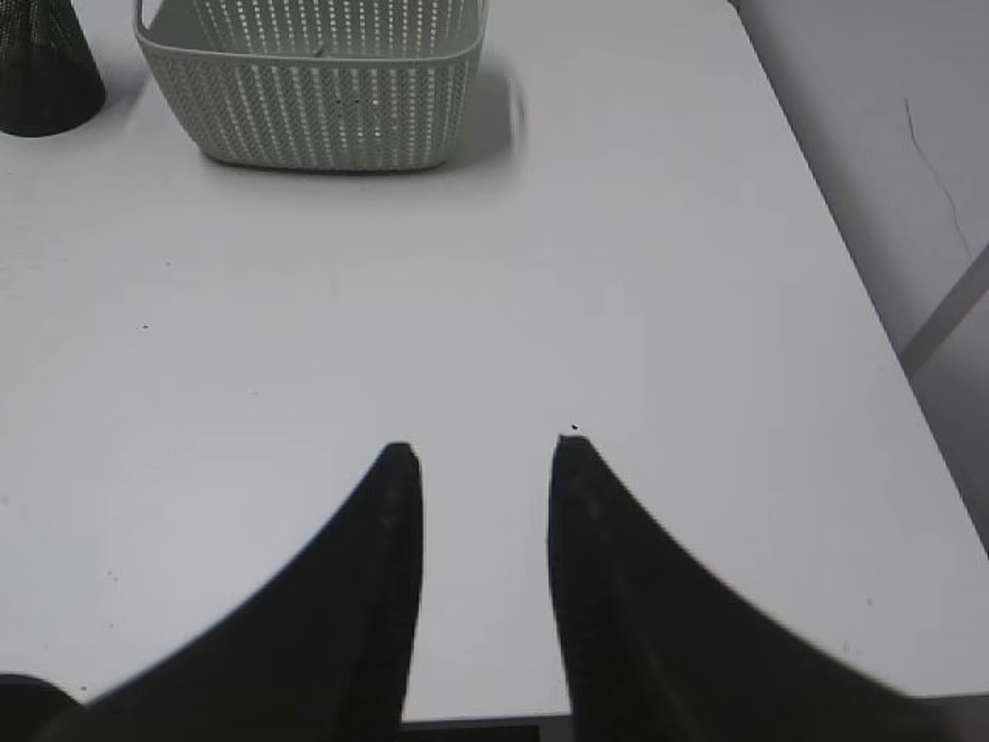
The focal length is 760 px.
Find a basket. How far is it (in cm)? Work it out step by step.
Pixel: (317, 79)
Opposite edges: (159, 86), (470, 86)
Size in pixels = 470 - 159 = 311 px
True size ≈ 18.0 cm
Depth = focal length × true size / size in pixels = 760 × 18.0 / 311 = 44.0 cm
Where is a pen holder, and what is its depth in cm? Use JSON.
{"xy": [39, 70], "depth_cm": 48.0}
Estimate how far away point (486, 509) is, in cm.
35.5
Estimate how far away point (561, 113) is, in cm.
54.6
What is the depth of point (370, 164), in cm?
48.5
